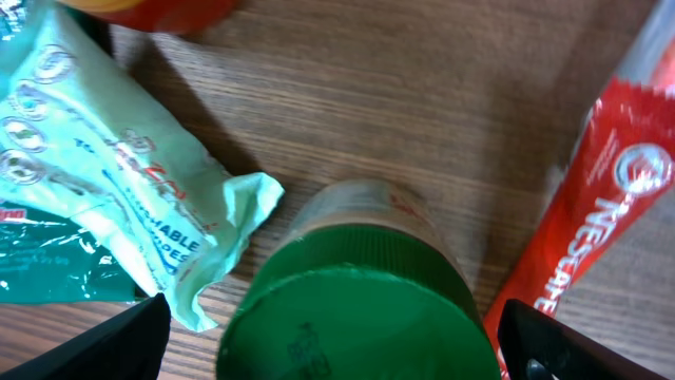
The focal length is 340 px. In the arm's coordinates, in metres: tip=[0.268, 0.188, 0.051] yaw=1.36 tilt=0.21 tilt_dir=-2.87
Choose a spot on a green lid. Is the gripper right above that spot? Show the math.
Green lid: at (359, 318)
Going straight down, the gripper lands at: (333, 314)
Error right in the picture ≈ 0.007 m
Error up in the picture ≈ 0.016 m
Picture right, in the arm's axes = (cos(yaw), sin(yaw)) = (cos(1.36), sin(1.36)) = (0.209, 0.978)
Picture up, in the arm's axes = (-sin(yaw), cos(yaw)) = (-0.978, 0.209)
Move = error right * picture right + error up * picture up = 0.007 * (0.209, 0.978) + 0.016 * (-0.978, 0.209) = (-0.014, 0.010) m
New position = tip + move = (0.268, 0.188) + (-0.014, 0.010) = (0.254, 0.198) m
Length of the move = sqrt((-0.014)^2 + 0.010^2) = 0.017 m
Lined up (within 0.02 m)? 0.017 < 0.02, so yes
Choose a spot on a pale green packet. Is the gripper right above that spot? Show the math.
Pale green packet: at (117, 179)
Going straight down, the gripper lands at: (333, 314)
Error right in the picture ≈ -0.081 m
Error up in the picture ≈ 0.031 m
Picture right, in the arm's axes = (cos(yaw), sin(yaw)) = (cos(1.36), sin(1.36)) = (0.209, 0.978)
Picture up, in the arm's axes = (-sin(yaw), cos(yaw)) = (-0.978, 0.209)
Move = error right * picture right + error up * picture up = -0.081 * (0.209, 0.978) + 0.031 * (-0.978, 0.209) = (-0.047, -0.073) m
New position = tip + move = (0.268, 0.188) + (-0.047, -0.073) = (0.221, 0.115) m
Length of the move = sqrt((-0.047)^2 + (-0.073)^2) = 0.087 m
Lined up (within 0.02 m)? 0.087 >= 0.02, so no
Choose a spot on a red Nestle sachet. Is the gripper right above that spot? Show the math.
Red Nestle sachet: at (596, 212)
Going straight down, the gripper lands at: (333, 314)
Error right in the picture ≈ 0.081 m
Error up in the picture ≈ 0.023 m
Picture right, in the arm's axes = (cos(yaw), sin(yaw)) = (cos(1.36), sin(1.36)) = (0.209, 0.978)
Picture up, in the arm's axes = (-sin(yaw), cos(yaw)) = (-0.978, 0.209)
Move = error right * picture right + error up * picture up = 0.081 * (0.209, 0.978) + 0.023 * (-0.978, 0.209) = (-0.006, 0.084) m
New position = tip + move = (0.268, 0.188) + (-0.006, 0.084) = (0.262, 0.272) m
Length of the move = sqrt((-0.006)^2 + 0.084^2) = 0.084 m
Lined up (within 0.02 m)? 0.084 >= 0.02, so no
